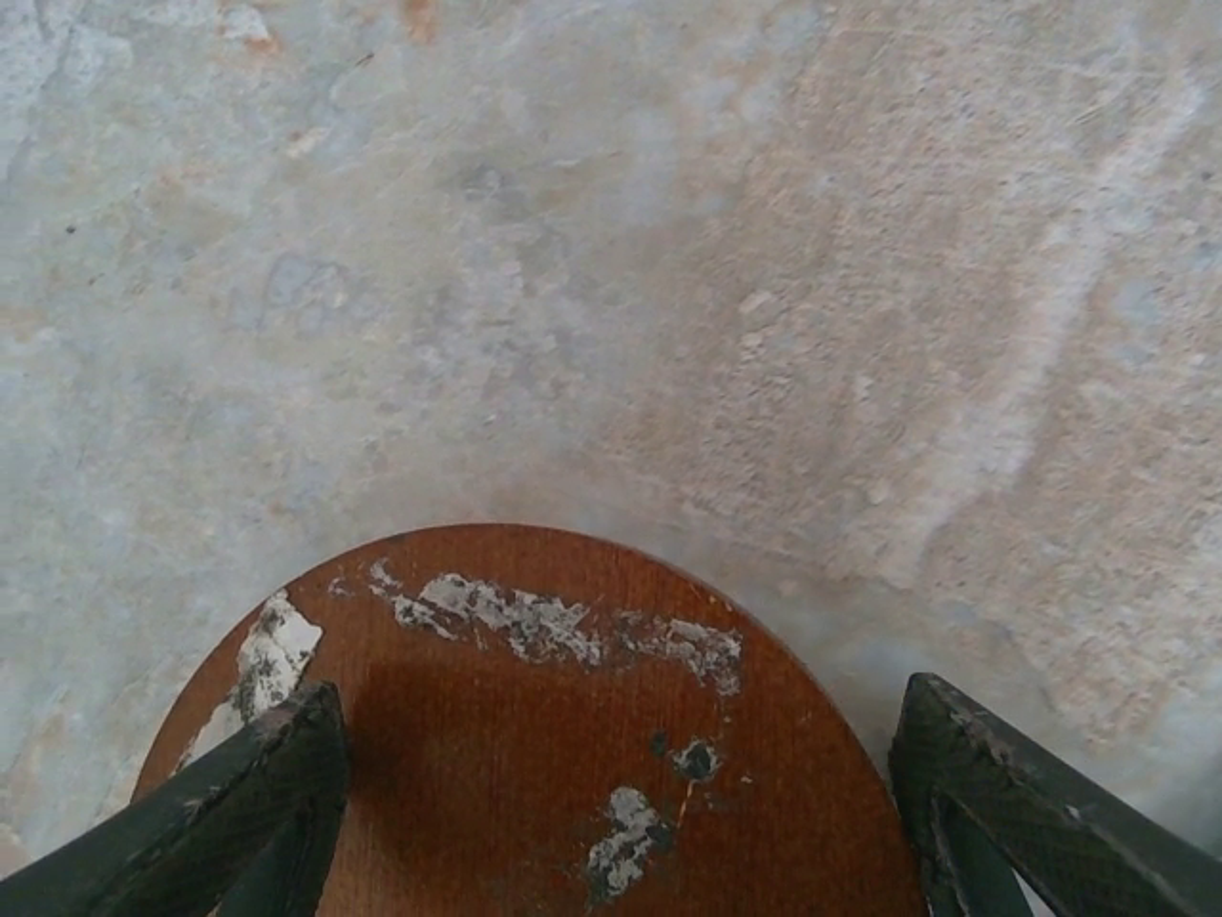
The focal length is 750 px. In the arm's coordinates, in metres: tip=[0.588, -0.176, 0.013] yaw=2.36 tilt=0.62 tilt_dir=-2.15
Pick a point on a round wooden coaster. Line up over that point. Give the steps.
Round wooden coaster: pixel (583, 734)
Where the gripper would land: (619, 720)
Gap right in the picture: about -0.004 m
Gap up in the picture: about 0.000 m
Picture right, in the arm's axes = (cos(yaw), sin(yaw)) = (cos(2.36), sin(2.36)) = (-0.710, 0.704)
Picture up, in the arm's axes = (-sin(yaw), cos(yaw)) = (-0.704, -0.710)
Move = gap right * picture right + gap up * picture up = -0.004 * (-0.710, 0.704) + 0.000 * (-0.704, -0.710) = (0.003, -0.003) m
Goal = tip + move = (0.588, -0.176) + (0.003, -0.003) = (0.591, -0.179) m
Distance to move = sqrt(0.003^2 + (-0.003)^2) = 0.004 m
Already lined up (within 0.02 m)? 0.004 < 0.02, so yes
